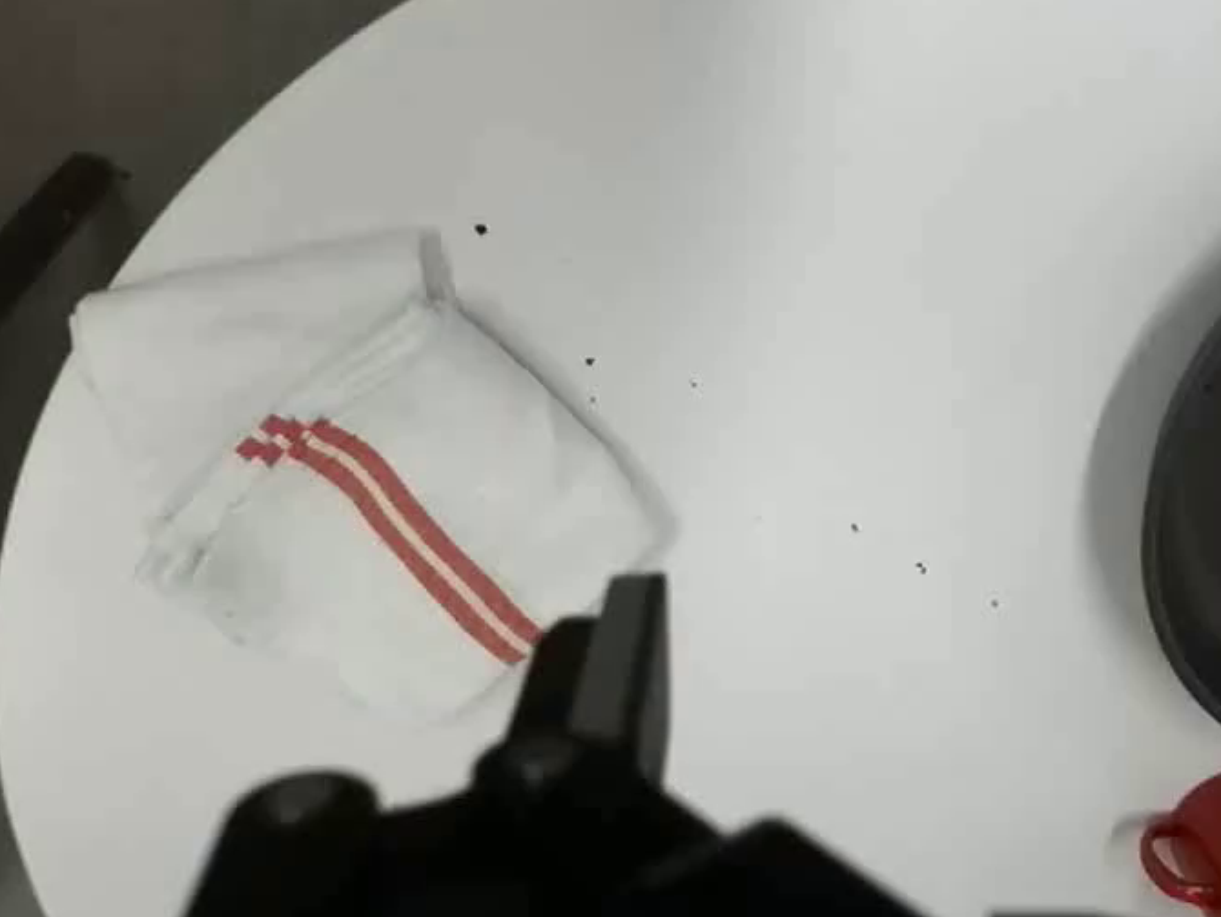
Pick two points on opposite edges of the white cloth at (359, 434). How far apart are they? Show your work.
True size ≈ 17.8 cm
Endpoints: (177, 597), (478, 329)
Apparent size = √((478 − 177)² + (597 − 329)²) = 403 px
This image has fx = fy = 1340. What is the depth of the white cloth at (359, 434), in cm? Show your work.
Distance from the camera = focal length × true size ÷ apparent size = 1340 × 17.8 ÷ 403 = 59.2 cm
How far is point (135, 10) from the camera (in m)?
1.212
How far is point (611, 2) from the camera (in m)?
0.525
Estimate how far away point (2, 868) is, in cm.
123.8
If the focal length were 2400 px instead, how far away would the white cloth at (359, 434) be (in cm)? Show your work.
Distance from the camera = focal length × true size ÷ apparent size = 2400 × 17.8 ÷ 403 = 106.0 cm
